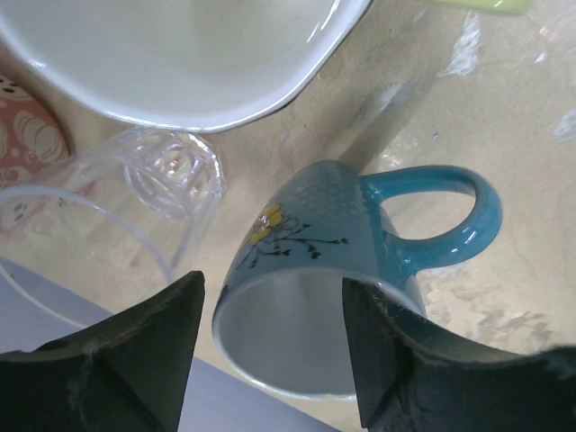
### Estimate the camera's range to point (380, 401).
Point (380, 401) sits about 90 millimeters away.

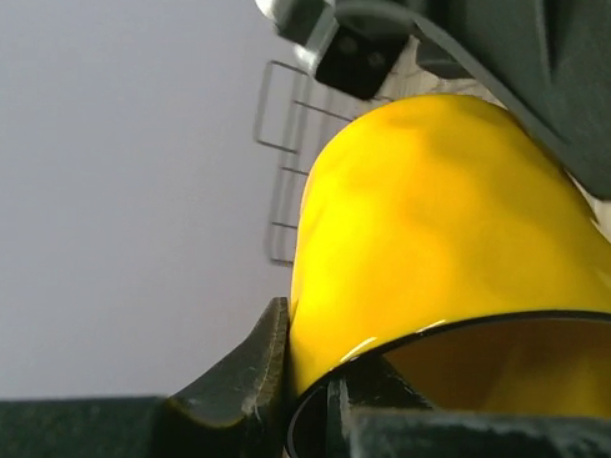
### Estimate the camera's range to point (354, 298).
Point (354, 298) sits about 97 millimeters away.

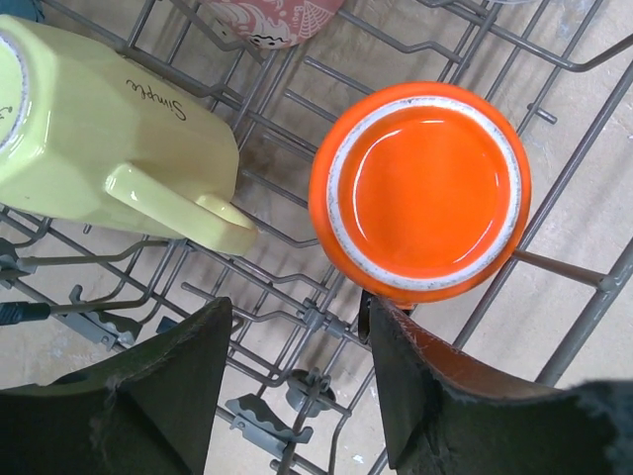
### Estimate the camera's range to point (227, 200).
Point (227, 200) sits about 223 millimeters away.

